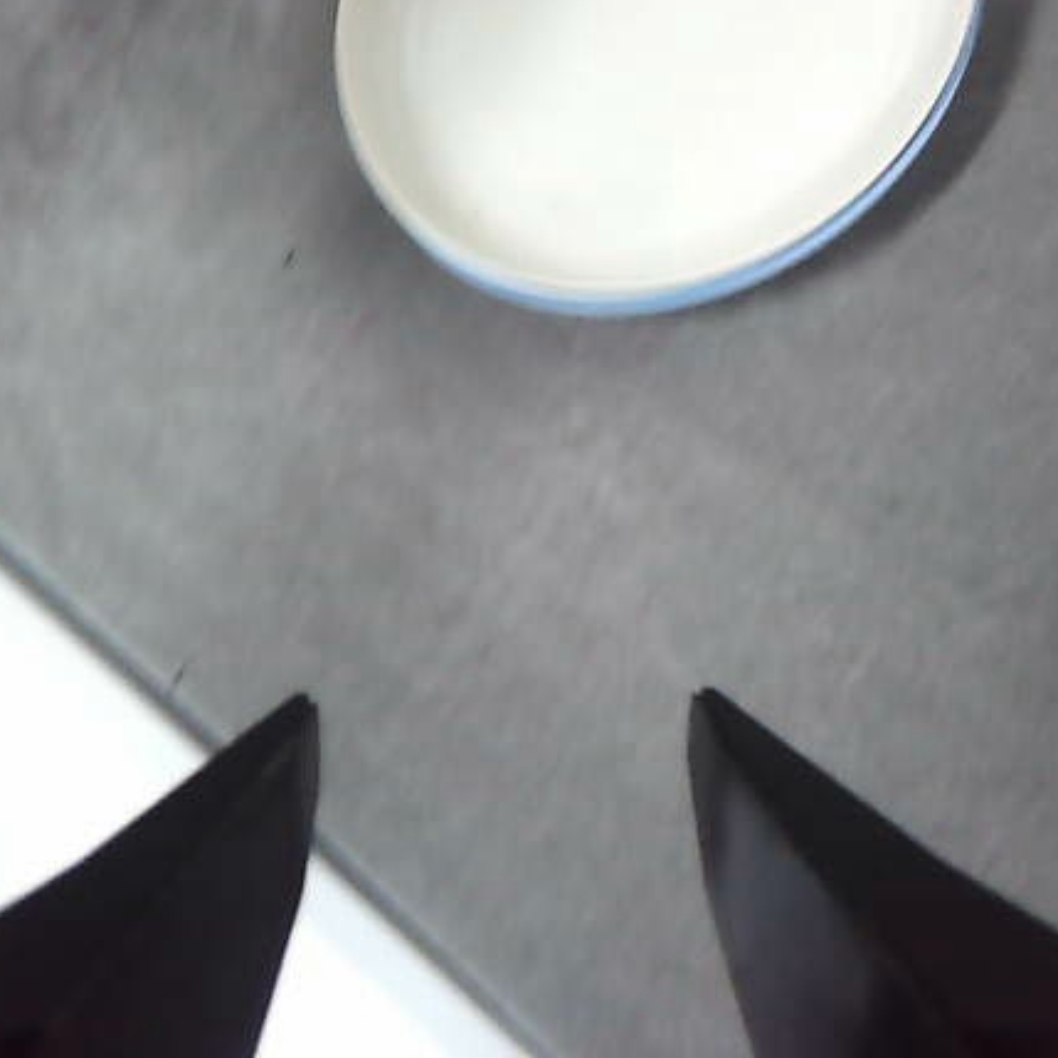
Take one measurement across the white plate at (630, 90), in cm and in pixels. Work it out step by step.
Actual size ≈ 19.7 cm
Opposite edges: (339, 93), (953, 93)
Apparent size = 953 - 339 = 614 px
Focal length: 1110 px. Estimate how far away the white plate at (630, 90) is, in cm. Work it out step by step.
Distance = focal length × actual size / apparent size = 1110 × 19.7 / 614 = 35.6 cm
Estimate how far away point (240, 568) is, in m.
0.39
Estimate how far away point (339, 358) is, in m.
0.40
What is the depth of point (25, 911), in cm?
7.9
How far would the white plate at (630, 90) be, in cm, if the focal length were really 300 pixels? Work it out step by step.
Distance = focal length × actual size / apparent size = 300 × 19.7 / 614 = 9.6 cm
